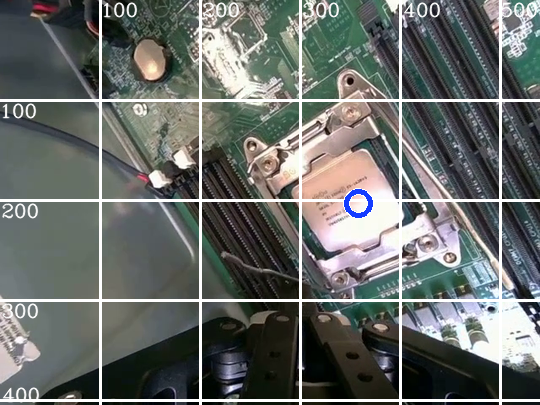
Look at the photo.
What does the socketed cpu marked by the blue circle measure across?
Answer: Best guess: 4.4 centimeters.
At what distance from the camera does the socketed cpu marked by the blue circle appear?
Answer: It's about 15.6 centimeters away.
